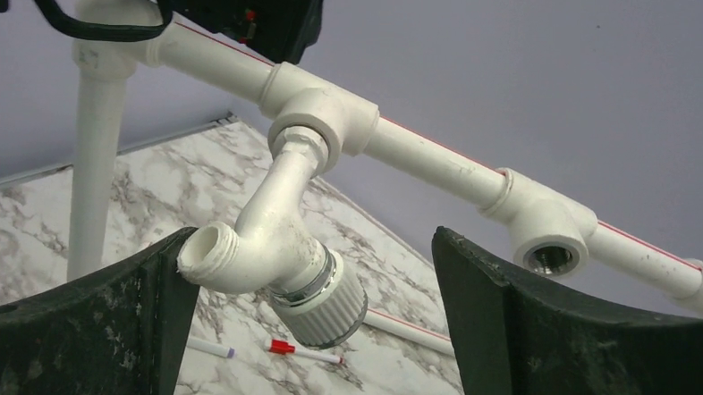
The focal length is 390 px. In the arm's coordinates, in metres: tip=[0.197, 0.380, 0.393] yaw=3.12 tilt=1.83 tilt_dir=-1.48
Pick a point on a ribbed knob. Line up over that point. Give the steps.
Ribbed knob: at (323, 318)
Where the gripper would land: (309, 254)
Gap right in the picture ≈ 0.015 m
Gap up in the picture ≈ -0.010 m
Picture right, in the arm's axes = (cos(yaw), sin(yaw)) = (cos(3.12), sin(3.12)) = (-1.000, 0.022)
Picture up, in the arm's axes = (-sin(yaw), cos(yaw)) = (-0.022, -1.000)
Move = gap right · picture right + gap up · picture up = 0.015 · (-1.000, 0.022) + (-0.010) · (-0.022, -1.000) = (-0.015, 0.010) m
Goal = tip + move = (0.197, 0.380) + (-0.015, 0.010) = (0.182, 0.390) m
Distance to move = √((-0.015)² + 0.010²) = 0.018 m
Lined up before moving (within 0.02 m)? 0.018 < 0.02, so yes
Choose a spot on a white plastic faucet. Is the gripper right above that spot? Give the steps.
White plastic faucet: at (252, 256)
Where the gripper would land: (309, 254)
Gap right in the picture ≈ -0.023 m
Gap up in the picture ≈ -0.015 m
Picture right, in the arm's axes = (cos(yaw), sin(yaw)) = (cos(3.12), sin(3.12)) = (-1.000, 0.022)
Picture up, in the arm's axes = (-sin(yaw), cos(yaw)) = (-0.022, -1.000)
Move = gap right · picture right + gap up · picture up = -0.023 · (-1.000, 0.022) + (-0.015) · (-0.022, -1.000) = (0.023, 0.014) m
Goal = tip + move = (0.197, 0.380) + (0.023, 0.014) = (0.220, 0.394) m
Distance to move = √(0.023² + 0.014²) = 0.027 m
Lined up (within 0.02 m)? 0.027 ≥ 0.02, so no
